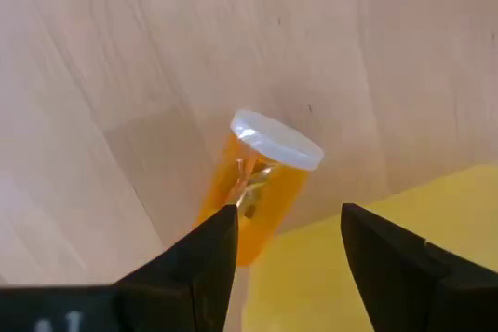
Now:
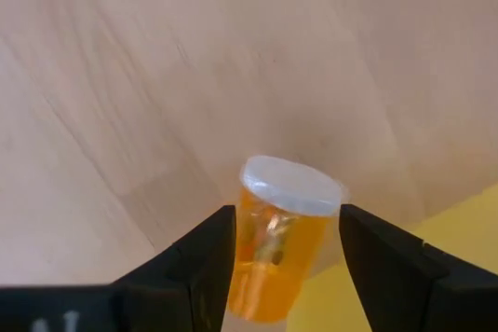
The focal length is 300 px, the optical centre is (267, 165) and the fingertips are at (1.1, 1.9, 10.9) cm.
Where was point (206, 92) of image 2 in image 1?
[207, 42]
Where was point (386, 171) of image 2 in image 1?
[361, 146]
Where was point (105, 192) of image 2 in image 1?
[91, 124]
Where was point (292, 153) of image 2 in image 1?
[279, 114]
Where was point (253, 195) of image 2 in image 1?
[240, 140]
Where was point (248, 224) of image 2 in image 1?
[231, 169]
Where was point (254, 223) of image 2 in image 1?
[238, 169]
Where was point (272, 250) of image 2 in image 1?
[246, 204]
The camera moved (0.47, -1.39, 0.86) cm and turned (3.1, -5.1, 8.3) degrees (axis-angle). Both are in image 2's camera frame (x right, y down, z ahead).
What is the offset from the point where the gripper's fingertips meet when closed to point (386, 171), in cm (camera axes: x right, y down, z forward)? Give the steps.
Same point in image 1: (361, 146)
Lens distortion: small
Corrected for the turn = (361, 146) rotated by (-3.1, 5.1, -8.3) degrees = (388, 146)
Parallax in y = 146 − 171 = -25 px
Pixels from centre = 146 − 165 = -19 px
Depth = (focal length × move down − pixels from centre × move ahead) / parallax = (300 × (-1.39) − (-19) × 0.86) / (-25) = (-417 − (-16.34)) / (-25) = -400.66 / (-25) = 16.0 cm
Right of the camera = (x − centre x) × depth / focal length = (386 − 267) × 16.0 / 300 = 6.3 cm
Down from the camera = (y − centre y) × depth / focal length = (171 − 165) × 16.0 / 300 = 0.3 cm
Offset = (right, down, depth) − fingertips = (6.3, 0.3, 16.0) − (1.1, 1.9, 10.9) = (5.2, -1.6, 5.1) cm
Between the fingers? no
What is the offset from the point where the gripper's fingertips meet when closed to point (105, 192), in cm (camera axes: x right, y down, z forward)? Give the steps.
Same point in image 1: (91, 124)
Lens distortion: small
Corrected for the turn = (91, 124) rotated by (-3.1, 5.1, -8.3) degrees = (123, 165)
Parallax in y = 165 − 192 = -27 px
Pixels from centre = 165 − 165 = 0 px
Depth = (focal length × move down − pixels from centre × move ahead) / parallax = (300 × (-1.39) − 0 × 0.86) / (-27) = (-417 − 0) / (-27) = -417 / (-27) = 15.4 cm
Right of the camera = (x − centre x) × depth / focal length = (105 − 267) × 15.4 / 300 = -8.3 cm
Down from the camera = (y − centre y) × depth / focal length = (192 − 165) × 15.4 / 300 = 1.4 cm
Offset = (right, down, depth) − fingertips = (-8.3, 1.4, 15.4) − (1.1, 1.9, 10.9) = (-9.4, -0.5, 4.5) cm
Between the fingers? no
